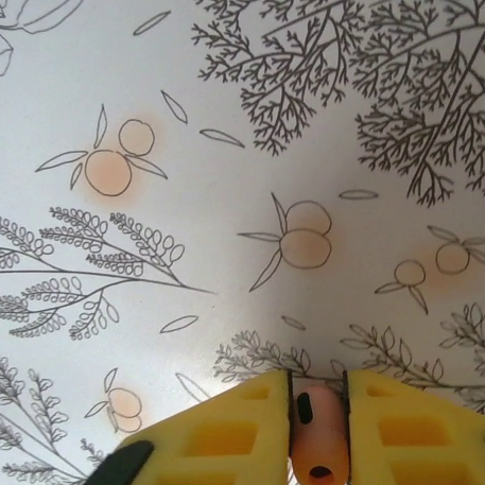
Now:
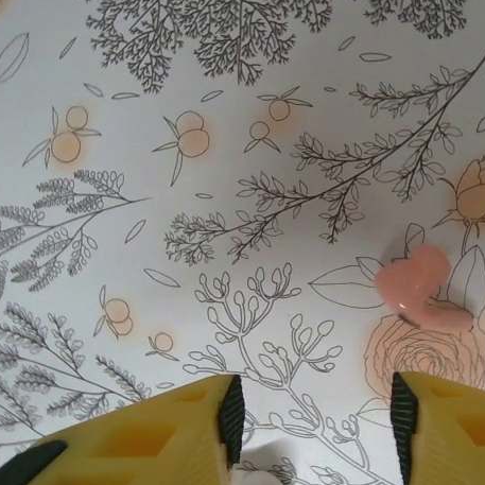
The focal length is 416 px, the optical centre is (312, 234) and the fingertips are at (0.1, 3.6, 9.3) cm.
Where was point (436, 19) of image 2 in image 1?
out of view
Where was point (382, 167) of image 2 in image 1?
out of view
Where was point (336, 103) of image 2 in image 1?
out of view
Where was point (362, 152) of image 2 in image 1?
out of view
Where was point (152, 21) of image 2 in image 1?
[305, 39]
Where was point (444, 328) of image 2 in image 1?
out of view
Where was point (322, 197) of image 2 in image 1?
[458, 391]
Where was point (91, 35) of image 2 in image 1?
[197, 19]
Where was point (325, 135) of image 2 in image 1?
out of view
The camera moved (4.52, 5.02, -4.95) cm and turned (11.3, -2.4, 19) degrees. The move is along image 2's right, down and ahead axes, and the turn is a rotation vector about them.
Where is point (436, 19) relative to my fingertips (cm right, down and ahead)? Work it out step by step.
Same point in image 1: out of view, so can't triangulate
Estimated depth ≈ 12.1 cm
Right of the camera = (x - centre x) * depth / focal length = (436 - 312) * 12.1 / 416 = 3.6 cm
Down from the camera = (y - centre y) * depth / focal length = (19 - 234) * 12.1 / 416 = -6.3 cm
Offset = (right, down, depth) - fingertips = (3.6, -6.3, 12.1) - (0.1, 3.6, 9.3) = (3.5, -9.9, 2.8) cm
Would closing now pinch that exact spot? no
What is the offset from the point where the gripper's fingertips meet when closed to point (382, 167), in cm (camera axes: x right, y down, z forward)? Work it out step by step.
Same point in image 1: out of view, so can't triangulate
Estimated depth ≈ 12.8 cm
Right of the camera = (x - centre x) * depth / focal length = (382 - 312) * 12.8 / 416 = 2.2 cm
Down from the camera = (y - centre y) * depth / focal length = (167 - 234) * 12.8 / 416 = -2.1 cm
Offset = (right, down, depth) - fingertips = (2.2, -2.1, 12.8) - (0.1, 3.6, 9.3) = (2.1, -5.7, 3.5) cm
Would closing now pinch that exact spot? no
